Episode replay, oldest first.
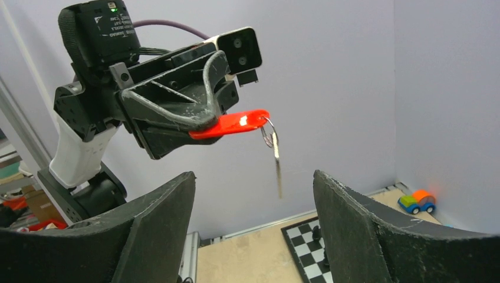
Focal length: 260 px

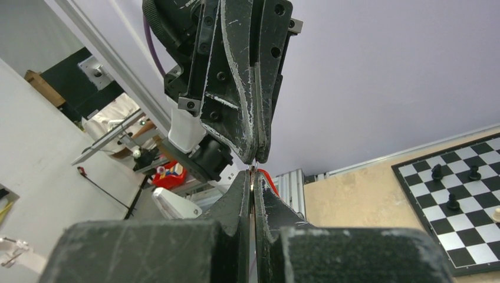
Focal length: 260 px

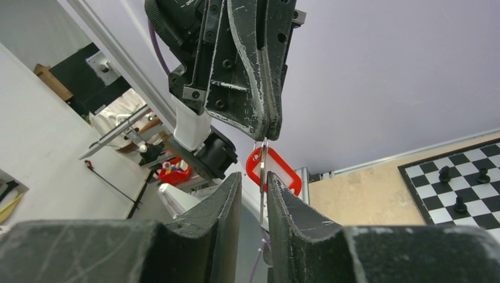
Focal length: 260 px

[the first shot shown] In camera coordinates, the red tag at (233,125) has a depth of 14cm.
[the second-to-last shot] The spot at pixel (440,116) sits 75cm from the camera.
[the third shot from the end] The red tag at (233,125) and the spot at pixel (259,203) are 78cm apart.
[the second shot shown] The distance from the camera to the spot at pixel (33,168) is 217cm.
